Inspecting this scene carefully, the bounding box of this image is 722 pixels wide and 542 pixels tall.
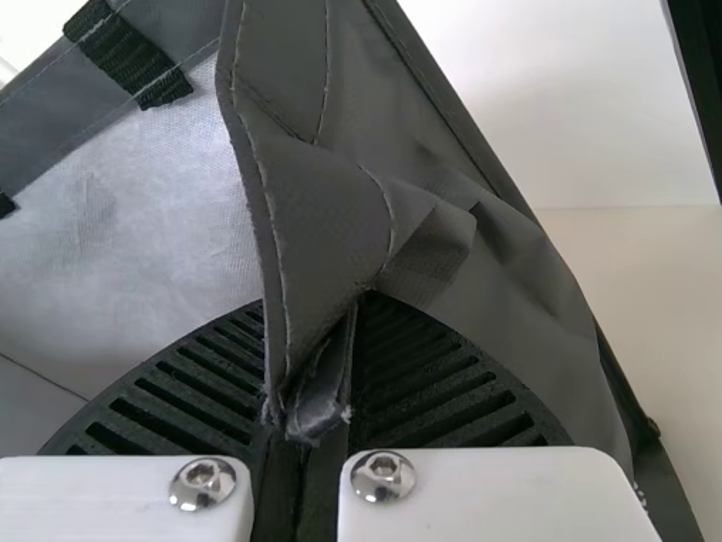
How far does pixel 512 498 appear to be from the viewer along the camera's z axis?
6.5 cm

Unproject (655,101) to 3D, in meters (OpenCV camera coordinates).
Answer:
(0.204, -0.117, 0.380)

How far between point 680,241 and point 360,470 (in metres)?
0.454

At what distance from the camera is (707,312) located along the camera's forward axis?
0.398 m

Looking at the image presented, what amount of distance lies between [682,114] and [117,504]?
425 mm

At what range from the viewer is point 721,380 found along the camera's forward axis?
1.207 ft

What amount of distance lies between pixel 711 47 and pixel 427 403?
0.348 meters

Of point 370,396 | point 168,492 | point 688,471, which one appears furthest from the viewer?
point 688,471

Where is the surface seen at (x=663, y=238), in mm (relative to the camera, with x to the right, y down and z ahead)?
(247, -27, 451)

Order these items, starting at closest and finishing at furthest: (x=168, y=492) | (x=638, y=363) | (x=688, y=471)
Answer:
(x=168, y=492) → (x=688, y=471) → (x=638, y=363)

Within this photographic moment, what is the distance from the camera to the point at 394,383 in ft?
0.299

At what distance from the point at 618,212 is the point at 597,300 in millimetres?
90

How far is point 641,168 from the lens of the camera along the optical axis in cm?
44.1

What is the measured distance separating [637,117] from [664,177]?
6.7 centimetres

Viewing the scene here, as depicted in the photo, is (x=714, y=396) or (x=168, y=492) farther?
(x=714, y=396)

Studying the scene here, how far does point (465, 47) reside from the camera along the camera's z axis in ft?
1.349

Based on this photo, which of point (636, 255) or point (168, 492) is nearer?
point (168, 492)

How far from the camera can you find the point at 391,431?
0.082 meters

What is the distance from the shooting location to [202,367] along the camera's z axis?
0.301 ft

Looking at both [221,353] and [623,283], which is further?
[623,283]

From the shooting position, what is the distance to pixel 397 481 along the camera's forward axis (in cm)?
6.6

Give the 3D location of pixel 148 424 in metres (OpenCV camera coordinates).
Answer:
(-0.031, 0.023, 0.083)
